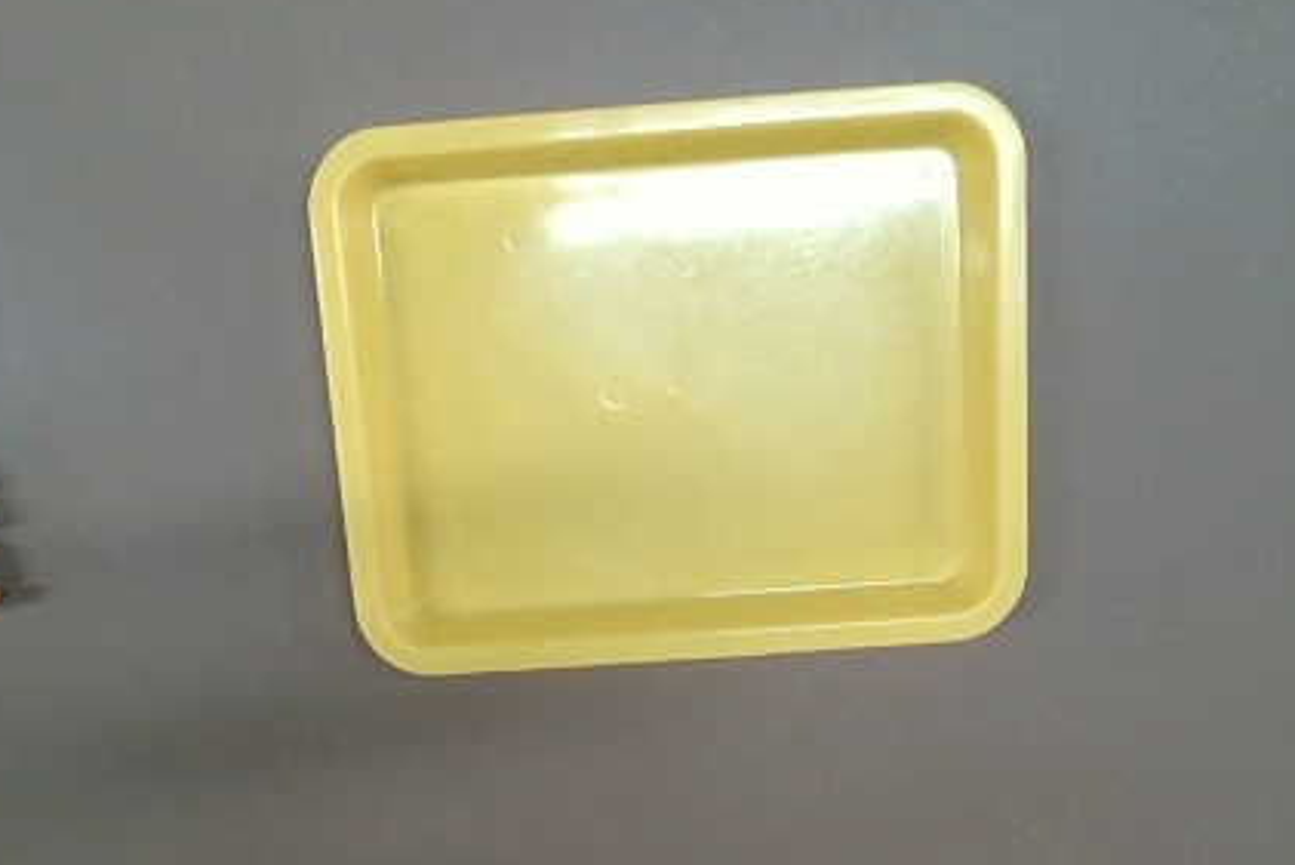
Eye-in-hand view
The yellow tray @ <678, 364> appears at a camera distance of 59.1 centimeters.
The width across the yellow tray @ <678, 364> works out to 33.2 centimeters.
